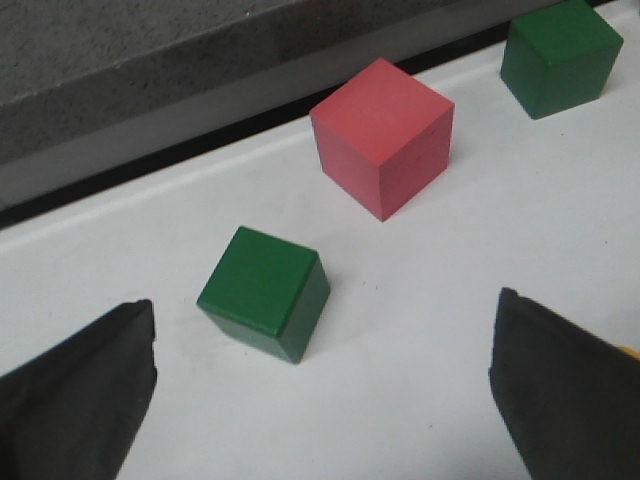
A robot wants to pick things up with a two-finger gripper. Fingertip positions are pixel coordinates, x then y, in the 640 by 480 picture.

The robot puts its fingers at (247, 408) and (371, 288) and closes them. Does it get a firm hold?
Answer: No

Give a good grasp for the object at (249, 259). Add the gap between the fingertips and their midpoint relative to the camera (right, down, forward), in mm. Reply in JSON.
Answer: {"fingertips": [[230, 372], [310, 237]], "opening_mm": 87, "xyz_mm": [-27, 45, 276]}

